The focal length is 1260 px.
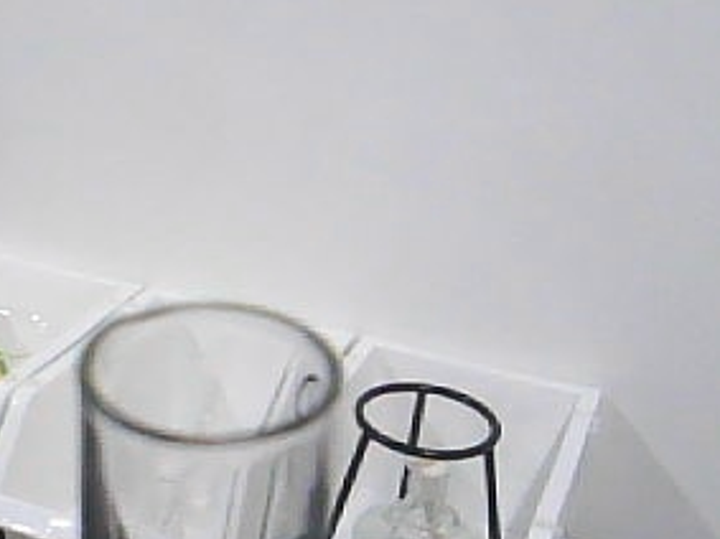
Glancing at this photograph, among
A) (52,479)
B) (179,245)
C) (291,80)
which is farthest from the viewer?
(179,245)

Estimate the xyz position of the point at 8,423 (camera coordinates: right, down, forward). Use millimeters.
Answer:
(-211, 93, 738)

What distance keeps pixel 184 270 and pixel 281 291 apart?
0.075 metres

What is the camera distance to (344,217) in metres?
0.853

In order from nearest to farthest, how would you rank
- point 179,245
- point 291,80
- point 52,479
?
point 52,479
point 291,80
point 179,245

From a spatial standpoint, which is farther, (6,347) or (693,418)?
(6,347)

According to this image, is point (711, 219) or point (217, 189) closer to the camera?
point (711, 219)

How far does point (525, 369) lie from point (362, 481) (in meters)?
0.162

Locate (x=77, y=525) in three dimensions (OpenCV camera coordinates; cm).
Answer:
(-16.2, 14.8, 70.7)

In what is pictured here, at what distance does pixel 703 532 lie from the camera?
2.808 ft

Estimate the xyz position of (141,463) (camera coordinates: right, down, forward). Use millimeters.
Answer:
(-18, 16, 102)

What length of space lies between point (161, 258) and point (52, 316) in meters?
0.100

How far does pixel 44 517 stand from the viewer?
713mm

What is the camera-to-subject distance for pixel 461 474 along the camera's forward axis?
0.740 m

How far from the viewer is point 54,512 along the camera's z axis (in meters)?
0.716

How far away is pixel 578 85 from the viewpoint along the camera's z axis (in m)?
0.782

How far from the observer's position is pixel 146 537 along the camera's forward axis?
10.2 cm

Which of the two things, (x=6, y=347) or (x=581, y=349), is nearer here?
(x=581, y=349)

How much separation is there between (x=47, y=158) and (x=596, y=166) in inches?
15.20

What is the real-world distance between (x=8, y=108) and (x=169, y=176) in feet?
0.440

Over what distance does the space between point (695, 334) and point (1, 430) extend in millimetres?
430

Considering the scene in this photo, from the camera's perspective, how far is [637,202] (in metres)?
0.796

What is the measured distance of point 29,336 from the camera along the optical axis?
0.939 metres
